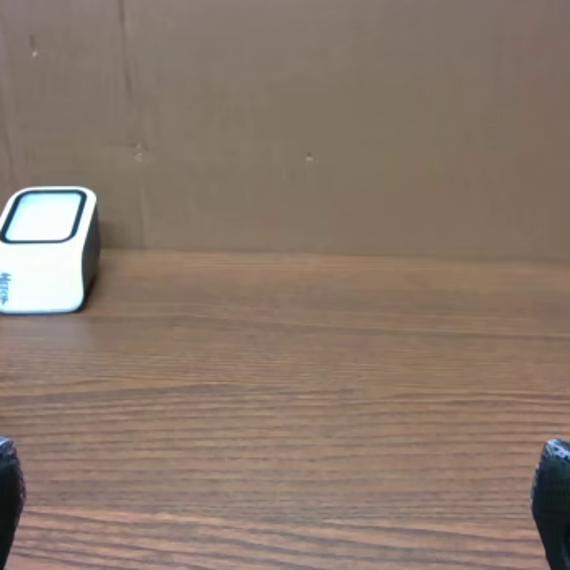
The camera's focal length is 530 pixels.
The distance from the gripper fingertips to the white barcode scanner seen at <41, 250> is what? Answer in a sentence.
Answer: The Euclidean distance from the gripper fingertips to the white barcode scanner seen at <41, 250> is 44.9 centimeters.
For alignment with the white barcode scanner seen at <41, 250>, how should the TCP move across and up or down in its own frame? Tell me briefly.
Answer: Move the gripper 21.7 centimeters left and 11.1 centimeters down.
